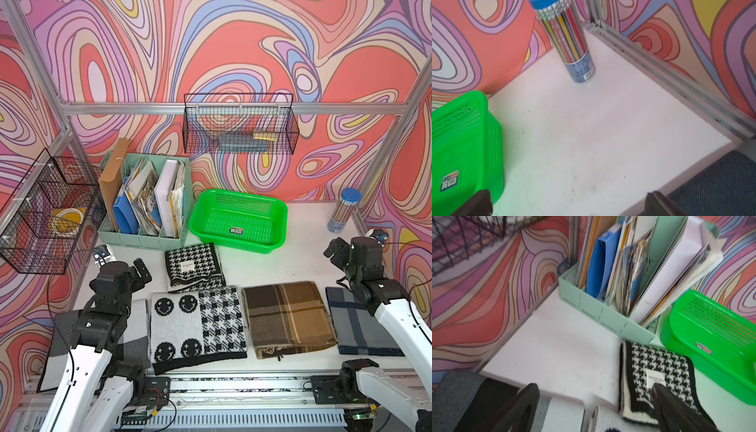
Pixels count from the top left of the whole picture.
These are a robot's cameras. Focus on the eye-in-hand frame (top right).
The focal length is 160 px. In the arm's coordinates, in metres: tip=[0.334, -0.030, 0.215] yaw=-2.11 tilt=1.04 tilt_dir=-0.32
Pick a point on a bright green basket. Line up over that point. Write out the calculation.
Bright green basket: at (495, 127)
Where the gripper would land: (616, 208)
Offset right in the image ≈ -0.265 m
Offset up in the image ≈ 0.160 m
Image right, in the arm's axes = (cos(yaw), sin(yaw)) = (cos(-2.11), sin(-2.11)) = (-0.513, -0.858)
Image up, in the arm's axes = (-sin(yaw), cos(yaw)) = (0.858, -0.513)
Move = offset right × image right + offset up × image up = -0.265 × (-0.513, -0.858) + 0.160 × (0.858, -0.513) = (0.273, 0.145) m
New position = tip + move = (0.334, -0.030) + (0.273, 0.145) = (0.607, 0.115) m
Length of the move = √(0.273² + 0.145²) = 0.309 m
Lined up before moving (within 0.02 m)? 0.309 ≥ 0.02, so no
